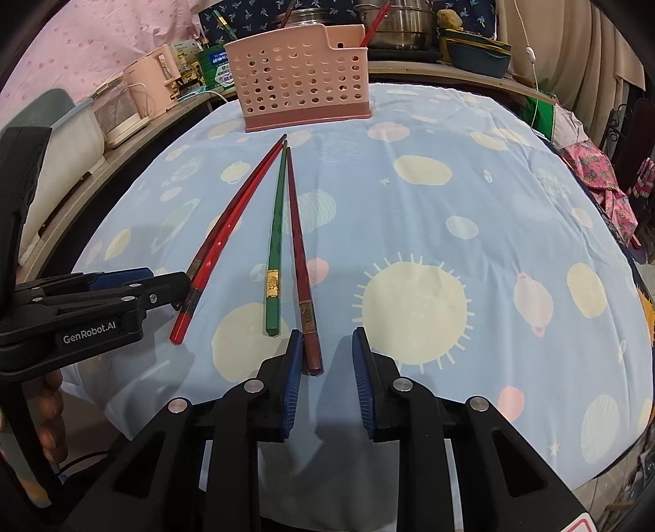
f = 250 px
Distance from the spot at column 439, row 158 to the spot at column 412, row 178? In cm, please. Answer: Approx. 4.9 centimeters
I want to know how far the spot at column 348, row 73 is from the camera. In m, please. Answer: Approx. 0.249 meters
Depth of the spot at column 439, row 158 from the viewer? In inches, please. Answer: Approx. 8.3 inches
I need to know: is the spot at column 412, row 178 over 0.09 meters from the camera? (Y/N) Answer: Y
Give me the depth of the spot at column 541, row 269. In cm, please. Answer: Approx. 13.1 centimeters
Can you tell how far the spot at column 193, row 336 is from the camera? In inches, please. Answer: Approx. 5.4 inches
